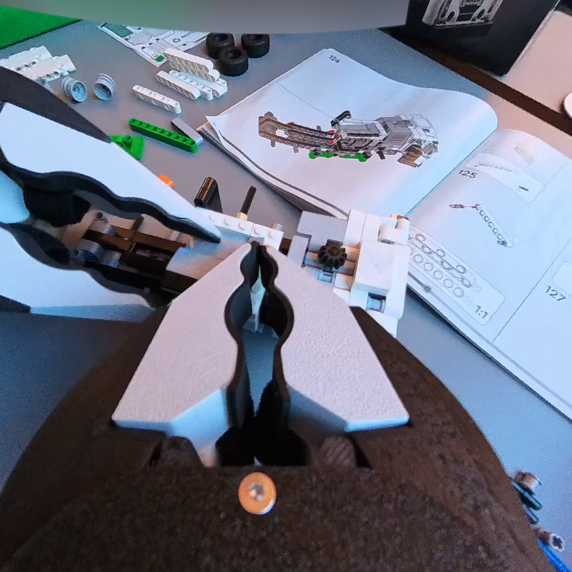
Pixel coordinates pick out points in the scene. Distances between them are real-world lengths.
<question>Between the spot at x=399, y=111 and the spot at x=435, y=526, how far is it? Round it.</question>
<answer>12 inches</answer>
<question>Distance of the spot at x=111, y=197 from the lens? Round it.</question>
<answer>5 inches</answer>
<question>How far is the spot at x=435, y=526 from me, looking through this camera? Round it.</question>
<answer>2 inches</answer>
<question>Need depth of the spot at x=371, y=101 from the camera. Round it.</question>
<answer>11 inches</answer>
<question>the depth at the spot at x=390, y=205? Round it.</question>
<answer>9 inches</answer>
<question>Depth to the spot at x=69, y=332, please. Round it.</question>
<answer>8 inches</answer>
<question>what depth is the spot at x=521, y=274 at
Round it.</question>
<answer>9 inches</answer>
